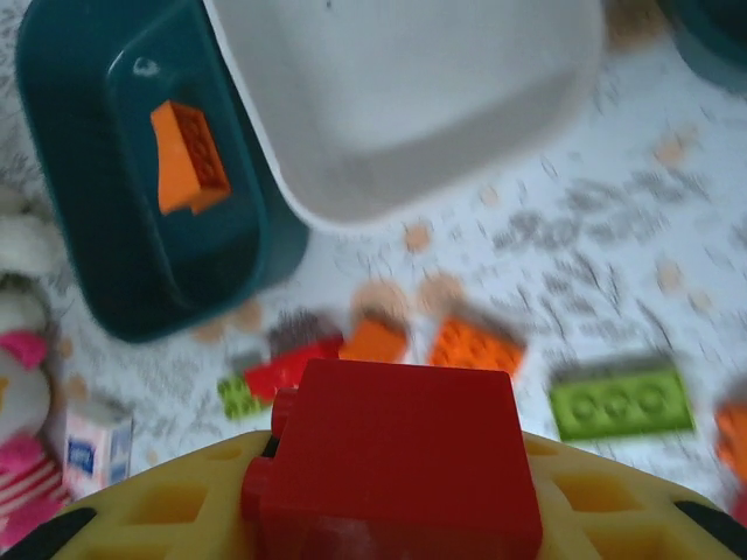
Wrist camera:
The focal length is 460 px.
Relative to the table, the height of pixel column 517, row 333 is 0.0 inches.
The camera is 10.5 inches above the table.
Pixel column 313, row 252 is 0.0 inches above the table.
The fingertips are 7.2 inches off the table.
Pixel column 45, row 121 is 2.3 inches above the table.
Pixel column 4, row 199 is 0.8 inches above the table.
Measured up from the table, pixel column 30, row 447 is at 1.5 inches.
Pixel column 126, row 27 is 0.8 inches above the table.
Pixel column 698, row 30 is 2.4 inches above the table.
